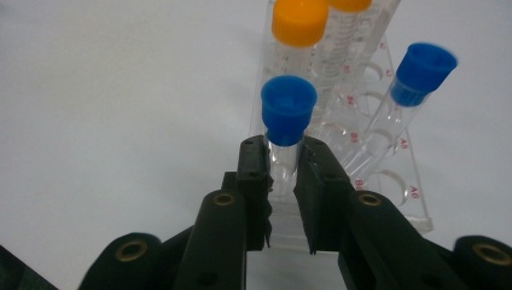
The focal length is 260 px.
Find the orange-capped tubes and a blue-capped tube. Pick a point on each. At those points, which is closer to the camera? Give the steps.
Orange-capped tubes: pixel (300, 22), depth ≈ 9.4 cm
Blue-capped tube: pixel (289, 111), depth ≈ 7.0 cm
Compare the depths: 7.0 < 9.4
Closer: blue-capped tube
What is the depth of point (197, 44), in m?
0.27
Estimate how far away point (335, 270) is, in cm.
16.1
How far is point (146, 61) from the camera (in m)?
0.25
